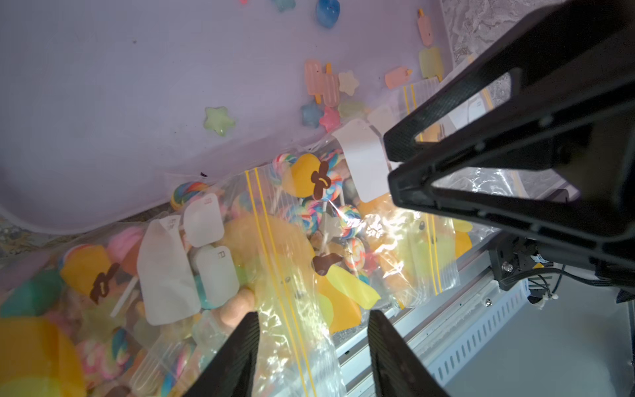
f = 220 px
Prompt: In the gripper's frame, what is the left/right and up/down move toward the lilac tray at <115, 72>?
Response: It's 130 millimeters to the left and 90 millimeters up.

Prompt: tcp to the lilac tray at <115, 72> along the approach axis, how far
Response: Approx. 101 millimeters.

